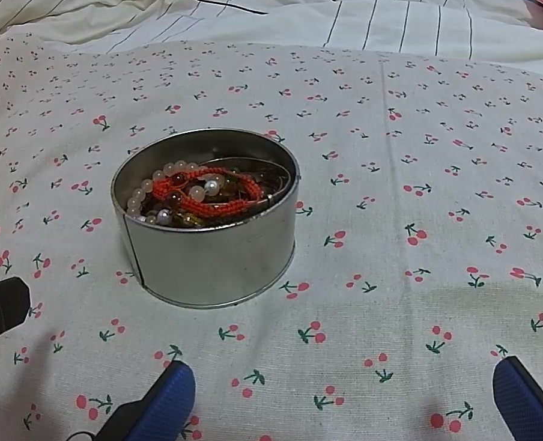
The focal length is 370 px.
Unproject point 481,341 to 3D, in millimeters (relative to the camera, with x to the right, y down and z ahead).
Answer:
(96, 55, 144)

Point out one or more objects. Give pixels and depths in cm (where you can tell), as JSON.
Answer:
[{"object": "tin", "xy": [211, 256], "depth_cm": 16.0}, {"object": "red woven bracelet", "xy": [217, 196]}]

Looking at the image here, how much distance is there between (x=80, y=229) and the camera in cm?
21.8

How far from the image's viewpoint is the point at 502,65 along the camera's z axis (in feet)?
1.502

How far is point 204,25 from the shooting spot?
0.545 m

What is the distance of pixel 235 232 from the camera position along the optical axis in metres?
0.156

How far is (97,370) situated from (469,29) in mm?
650

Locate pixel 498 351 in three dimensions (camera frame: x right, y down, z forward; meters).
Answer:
(0.104, 0.060, 0.141)

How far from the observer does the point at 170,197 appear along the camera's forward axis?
0.567ft

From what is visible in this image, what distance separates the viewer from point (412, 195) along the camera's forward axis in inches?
8.77

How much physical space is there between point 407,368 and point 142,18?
2.532 ft

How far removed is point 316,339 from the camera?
0.511 feet

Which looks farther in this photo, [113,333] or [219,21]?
[219,21]

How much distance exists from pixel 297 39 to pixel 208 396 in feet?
1.638

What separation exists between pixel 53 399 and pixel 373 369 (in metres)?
0.150

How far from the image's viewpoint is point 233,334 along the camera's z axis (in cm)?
16.4

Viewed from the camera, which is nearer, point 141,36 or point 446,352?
point 446,352

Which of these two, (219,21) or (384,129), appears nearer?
(384,129)
